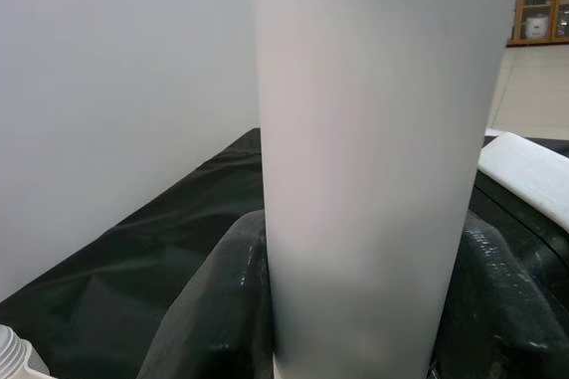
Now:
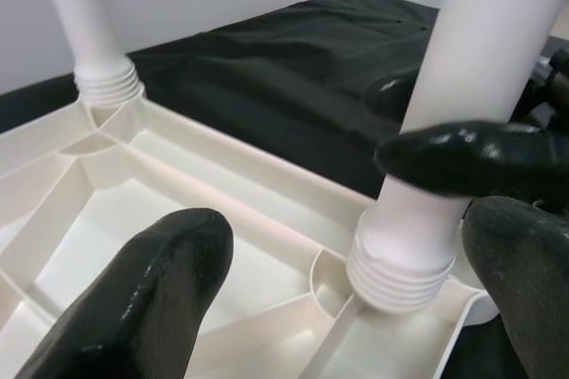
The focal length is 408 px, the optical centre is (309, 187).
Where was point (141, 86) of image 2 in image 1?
[27, 349]
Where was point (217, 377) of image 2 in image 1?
out of view
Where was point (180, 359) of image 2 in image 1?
on the gripper
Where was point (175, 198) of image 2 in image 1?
out of view
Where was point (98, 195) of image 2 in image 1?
out of view
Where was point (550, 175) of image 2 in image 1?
out of view
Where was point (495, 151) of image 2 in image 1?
out of view
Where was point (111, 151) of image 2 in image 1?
out of view
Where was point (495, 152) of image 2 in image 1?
out of view
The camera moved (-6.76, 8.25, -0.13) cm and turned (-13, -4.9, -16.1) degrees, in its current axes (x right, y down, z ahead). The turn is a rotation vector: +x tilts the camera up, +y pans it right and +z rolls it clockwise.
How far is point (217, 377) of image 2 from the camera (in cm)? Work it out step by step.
Match in image 1: out of view, so can't triangulate
Depth by eye ≈ 20.0 cm
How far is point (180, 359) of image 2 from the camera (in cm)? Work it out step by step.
Match in image 1: it moves with the camera, so can't triangulate
Depth by eye ≈ 7.6 cm
